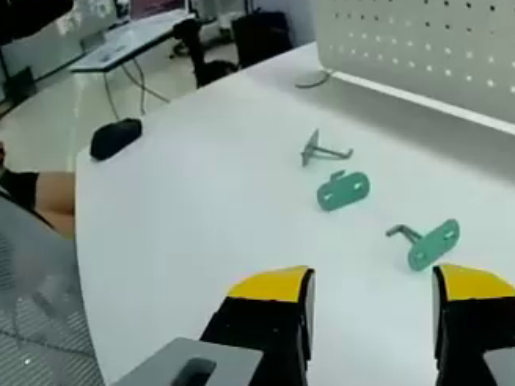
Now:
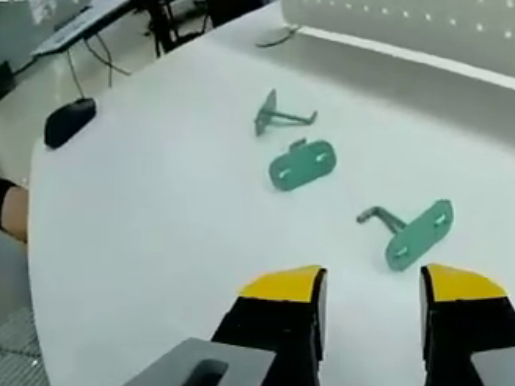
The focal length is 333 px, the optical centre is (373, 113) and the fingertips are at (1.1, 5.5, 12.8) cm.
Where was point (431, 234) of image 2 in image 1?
[442, 245]
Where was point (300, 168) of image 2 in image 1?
[340, 194]
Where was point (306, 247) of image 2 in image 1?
[343, 257]
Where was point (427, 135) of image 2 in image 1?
[444, 172]
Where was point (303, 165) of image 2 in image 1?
[343, 191]
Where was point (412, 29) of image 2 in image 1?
[433, 81]
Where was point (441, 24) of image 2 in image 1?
[459, 78]
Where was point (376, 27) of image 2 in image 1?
[402, 77]
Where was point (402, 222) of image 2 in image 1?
[419, 234]
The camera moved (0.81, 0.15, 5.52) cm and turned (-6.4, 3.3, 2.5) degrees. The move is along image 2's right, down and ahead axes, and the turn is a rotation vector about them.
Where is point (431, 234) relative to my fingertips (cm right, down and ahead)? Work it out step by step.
Match in image 1: (442, 245)
Lens distortion: too large to triangulate
Estimated depth ≈ 15.6 cm
Right of the camera ≈ 2.9 cm
Down from the camera ≈ 6.0 cm
From the fingertips = (right, down, depth) - fingertips = (2.9, 6.0, 15.6) - (1.1, 5.5, 12.8) = (1.8, 0.5, 2.8) cm
Is that point where the fingertips would close? no
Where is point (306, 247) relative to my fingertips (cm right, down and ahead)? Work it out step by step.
Match in image 1: (343, 257)
Lens distortion: too large to triangulate
Estimated depth ≈ 17.0 cm
Right of the camera ≈ -3.6 cm
Down from the camera ≈ 7.4 cm
From the fingertips = (right, down, depth) - fingertips = (-3.6, 7.4, 17.0) - (1.1, 5.5, 12.8) = (-4.7, 1.9, 4.2) cm
Is that point where the fingertips would close? no
